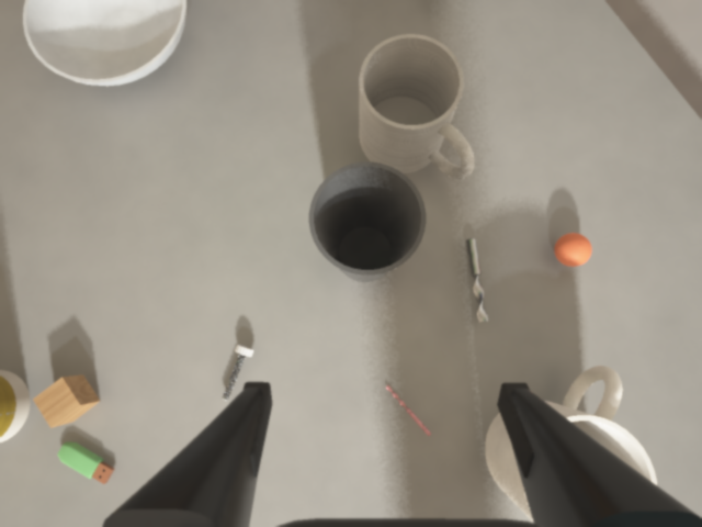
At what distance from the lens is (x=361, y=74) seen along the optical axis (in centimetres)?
31.9

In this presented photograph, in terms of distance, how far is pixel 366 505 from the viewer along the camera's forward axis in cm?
34.6

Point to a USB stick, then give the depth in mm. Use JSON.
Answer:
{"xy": [85, 462], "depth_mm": 347}

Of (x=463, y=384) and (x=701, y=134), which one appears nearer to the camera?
(x=463, y=384)

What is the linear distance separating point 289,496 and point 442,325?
182mm

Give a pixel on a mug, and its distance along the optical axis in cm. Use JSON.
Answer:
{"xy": [411, 97], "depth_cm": 39.9}

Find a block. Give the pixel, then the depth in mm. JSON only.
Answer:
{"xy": [66, 400], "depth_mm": 338}

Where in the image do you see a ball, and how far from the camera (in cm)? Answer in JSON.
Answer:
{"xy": [573, 249], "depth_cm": 35.2}

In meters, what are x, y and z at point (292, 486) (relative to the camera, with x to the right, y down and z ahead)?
(-0.046, 0.175, 0.349)

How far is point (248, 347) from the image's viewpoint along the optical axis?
36.9 centimetres

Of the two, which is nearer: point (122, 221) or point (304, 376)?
point (304, 376)

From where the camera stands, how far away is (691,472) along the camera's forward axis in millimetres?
346

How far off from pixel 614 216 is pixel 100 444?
18.42 inches

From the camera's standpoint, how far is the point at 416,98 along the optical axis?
398 mm

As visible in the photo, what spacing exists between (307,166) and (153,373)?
0.219 m

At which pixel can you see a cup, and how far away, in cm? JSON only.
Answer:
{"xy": [366, 220], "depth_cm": 36.5}

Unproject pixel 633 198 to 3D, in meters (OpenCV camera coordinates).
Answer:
(0.245, -0.057, 0.385)

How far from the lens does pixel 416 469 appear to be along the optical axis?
350 millimetres

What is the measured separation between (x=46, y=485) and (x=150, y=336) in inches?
5.45

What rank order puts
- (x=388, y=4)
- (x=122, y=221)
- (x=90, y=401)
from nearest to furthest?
1. (x=90, y=401)
2. (x=122, y=221)
3. (x=388, y=4)

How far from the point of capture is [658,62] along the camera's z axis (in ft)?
2.019

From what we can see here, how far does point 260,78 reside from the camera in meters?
0.412

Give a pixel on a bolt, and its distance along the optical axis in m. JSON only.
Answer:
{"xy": [236, 369], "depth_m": 0.357}
